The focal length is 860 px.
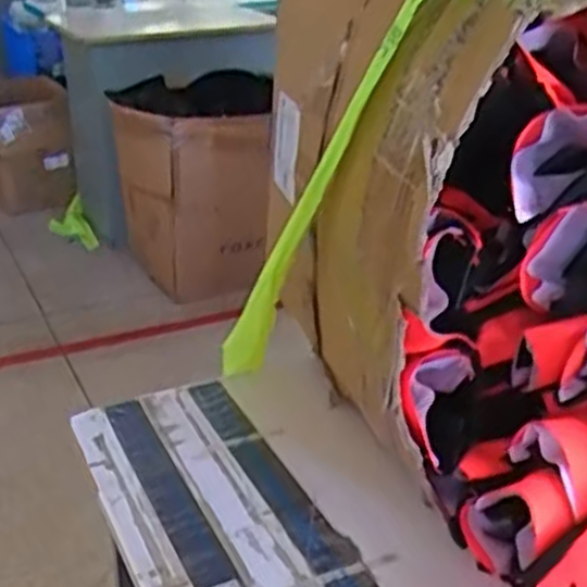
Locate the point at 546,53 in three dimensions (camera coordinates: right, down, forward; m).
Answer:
(0.215, -0.203, 0.757)

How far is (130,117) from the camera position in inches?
98.90

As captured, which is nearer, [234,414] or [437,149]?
[437,149]

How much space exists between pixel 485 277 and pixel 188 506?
33.1cm

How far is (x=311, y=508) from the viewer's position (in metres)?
0.76

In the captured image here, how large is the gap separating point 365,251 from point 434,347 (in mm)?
97

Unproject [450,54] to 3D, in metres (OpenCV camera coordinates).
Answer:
(0.105, -0.159, 0.594)

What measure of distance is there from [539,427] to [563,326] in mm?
86

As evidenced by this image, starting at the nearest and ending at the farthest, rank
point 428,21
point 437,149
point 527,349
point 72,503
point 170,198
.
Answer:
point 437,149 → point 428,21 → point 527,349 → point 72,503 → point 170,198

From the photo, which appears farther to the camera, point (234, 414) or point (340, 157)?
point (234, 414)

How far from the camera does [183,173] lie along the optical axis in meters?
2.44

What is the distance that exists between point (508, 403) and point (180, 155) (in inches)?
72.95

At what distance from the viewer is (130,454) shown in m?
0.82

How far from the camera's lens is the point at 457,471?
2.216 feet

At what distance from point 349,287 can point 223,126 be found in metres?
1.87

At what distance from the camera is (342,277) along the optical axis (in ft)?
2.48

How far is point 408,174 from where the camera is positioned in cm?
63.0

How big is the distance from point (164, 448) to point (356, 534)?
21.5 cm

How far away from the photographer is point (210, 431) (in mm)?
864

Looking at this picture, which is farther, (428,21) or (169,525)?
(169,525)

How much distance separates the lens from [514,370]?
28.18 inches

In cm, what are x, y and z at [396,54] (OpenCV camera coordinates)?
(7.5, -17.5, 65.3)

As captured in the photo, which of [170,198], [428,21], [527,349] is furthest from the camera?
[170,198]
